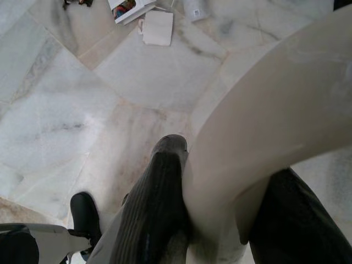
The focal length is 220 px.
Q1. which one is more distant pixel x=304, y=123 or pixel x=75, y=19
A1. Pixel x=75, y=19

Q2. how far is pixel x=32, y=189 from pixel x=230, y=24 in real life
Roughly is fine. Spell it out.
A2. Eighty centimetres

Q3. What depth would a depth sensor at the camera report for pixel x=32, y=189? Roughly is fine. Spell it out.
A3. Sixty-eight centimetres

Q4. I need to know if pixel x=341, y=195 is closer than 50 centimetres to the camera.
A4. No

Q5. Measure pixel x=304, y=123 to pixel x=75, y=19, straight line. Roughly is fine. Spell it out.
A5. Eighty-three centimetres

